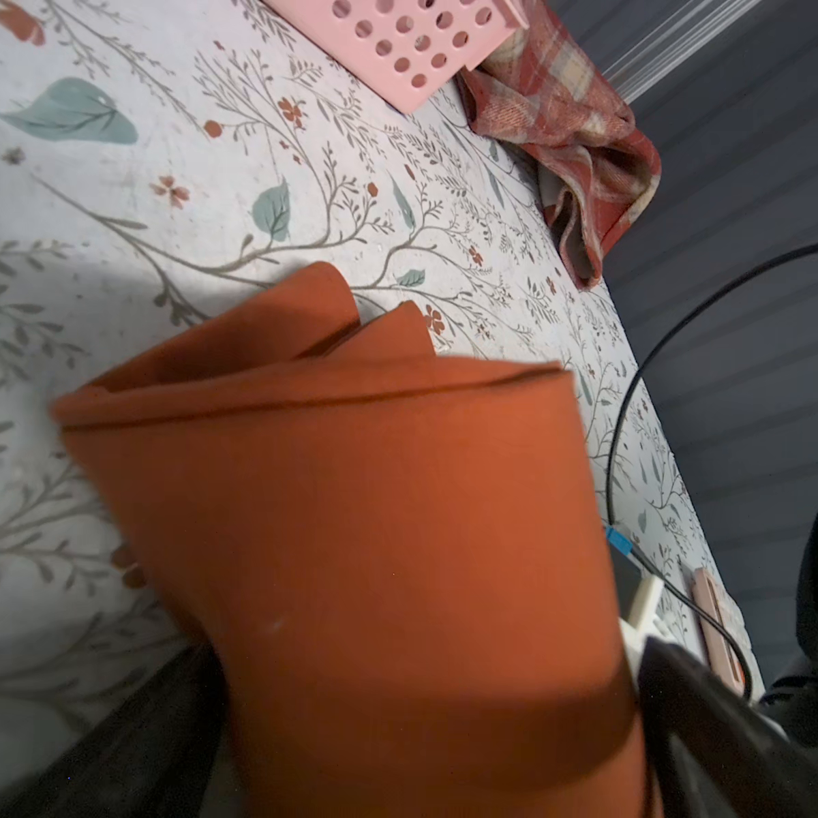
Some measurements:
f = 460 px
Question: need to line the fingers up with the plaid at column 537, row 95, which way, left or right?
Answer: right

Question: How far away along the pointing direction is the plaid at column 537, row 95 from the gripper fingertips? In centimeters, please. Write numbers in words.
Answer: forty-one centimetres

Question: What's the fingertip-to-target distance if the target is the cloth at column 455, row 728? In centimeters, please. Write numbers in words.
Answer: three centimetres

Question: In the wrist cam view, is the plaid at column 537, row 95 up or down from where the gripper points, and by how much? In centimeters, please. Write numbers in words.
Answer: up: fourteen centimetres

